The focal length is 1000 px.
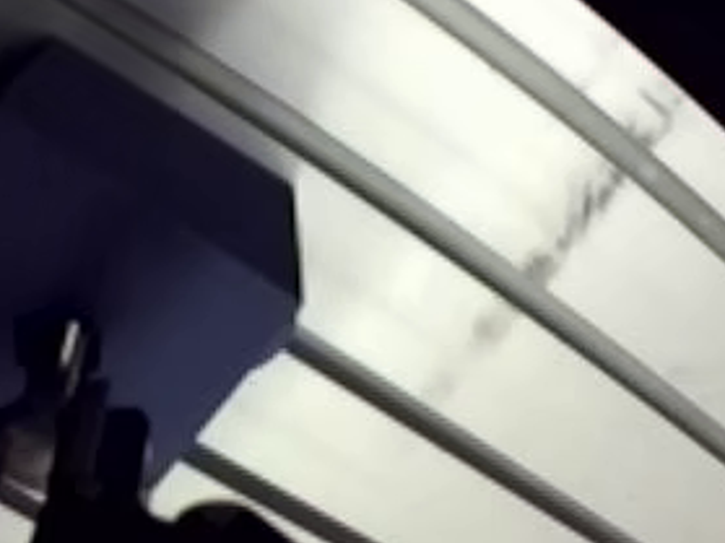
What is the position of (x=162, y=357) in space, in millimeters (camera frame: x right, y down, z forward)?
(-42, 18, 205)

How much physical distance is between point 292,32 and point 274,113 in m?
0.024

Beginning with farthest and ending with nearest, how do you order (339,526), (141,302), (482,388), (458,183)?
(339,526)
(482,388)
(458,183)
(141,302)

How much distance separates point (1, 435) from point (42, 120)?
6.4cm

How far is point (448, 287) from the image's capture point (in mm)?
282

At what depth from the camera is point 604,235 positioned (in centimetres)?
28.0

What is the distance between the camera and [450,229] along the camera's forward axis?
281mm

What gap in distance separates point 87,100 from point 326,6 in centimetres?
6.7

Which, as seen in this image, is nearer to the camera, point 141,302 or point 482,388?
point 141,302

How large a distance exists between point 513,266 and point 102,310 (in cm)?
12.6

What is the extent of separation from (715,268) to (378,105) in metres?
0.114

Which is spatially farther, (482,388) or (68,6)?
(482,388)

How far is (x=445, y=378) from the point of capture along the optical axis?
0.964 ft

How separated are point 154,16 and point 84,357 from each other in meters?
0.094

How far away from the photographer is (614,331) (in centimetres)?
29.3

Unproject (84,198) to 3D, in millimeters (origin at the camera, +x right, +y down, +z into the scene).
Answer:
(-54, -14, 189)

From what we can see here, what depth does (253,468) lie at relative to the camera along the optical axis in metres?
0.301

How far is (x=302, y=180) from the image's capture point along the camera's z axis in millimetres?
265

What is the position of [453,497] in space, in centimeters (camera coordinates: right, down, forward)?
(3.0, 7.2, 31.4)

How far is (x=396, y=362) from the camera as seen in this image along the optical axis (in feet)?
0.951

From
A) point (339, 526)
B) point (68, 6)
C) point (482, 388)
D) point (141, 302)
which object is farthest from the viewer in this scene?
point (339, 526)

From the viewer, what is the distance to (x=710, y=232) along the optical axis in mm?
288
